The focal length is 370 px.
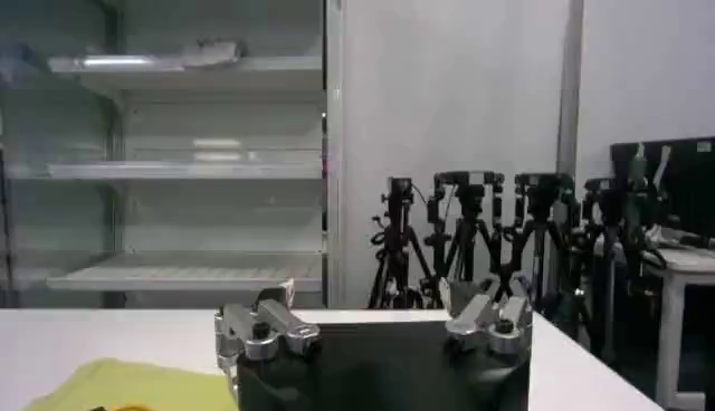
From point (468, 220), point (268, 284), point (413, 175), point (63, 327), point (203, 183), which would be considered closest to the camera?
point (63, 327)

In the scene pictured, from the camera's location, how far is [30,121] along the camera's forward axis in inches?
46.35

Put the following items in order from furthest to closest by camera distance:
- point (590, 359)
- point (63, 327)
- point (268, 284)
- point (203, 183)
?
point (203, 183), point (268, 284), point (63, 327), point (590, 359)

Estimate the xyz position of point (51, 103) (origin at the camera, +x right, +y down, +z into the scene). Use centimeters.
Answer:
(-106.9, -37.7, 126.2)

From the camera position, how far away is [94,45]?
4.750 feet

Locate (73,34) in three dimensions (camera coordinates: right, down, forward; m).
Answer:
(-1.057, -0.652, 1.339)

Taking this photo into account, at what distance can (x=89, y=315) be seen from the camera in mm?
725

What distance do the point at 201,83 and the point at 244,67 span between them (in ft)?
0.934

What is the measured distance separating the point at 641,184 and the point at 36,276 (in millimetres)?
2003

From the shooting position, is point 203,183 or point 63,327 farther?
point 203,183

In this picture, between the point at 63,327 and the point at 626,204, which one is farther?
the point at 626,204

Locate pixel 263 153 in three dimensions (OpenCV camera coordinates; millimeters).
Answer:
(-426, -254, 1593)

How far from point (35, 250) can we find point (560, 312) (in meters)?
1.764

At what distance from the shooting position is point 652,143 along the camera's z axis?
1.496 m

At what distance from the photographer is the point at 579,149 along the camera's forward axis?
176.3cm

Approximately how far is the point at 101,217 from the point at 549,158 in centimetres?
201.2

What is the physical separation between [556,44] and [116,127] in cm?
202.4

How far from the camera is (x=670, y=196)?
1.474 metres

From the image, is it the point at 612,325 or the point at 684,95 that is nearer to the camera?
the point at 612,325

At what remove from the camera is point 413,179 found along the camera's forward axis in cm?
175.5

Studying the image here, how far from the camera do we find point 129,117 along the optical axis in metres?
1.563

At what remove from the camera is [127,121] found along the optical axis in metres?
1.564

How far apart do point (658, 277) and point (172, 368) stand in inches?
59.13
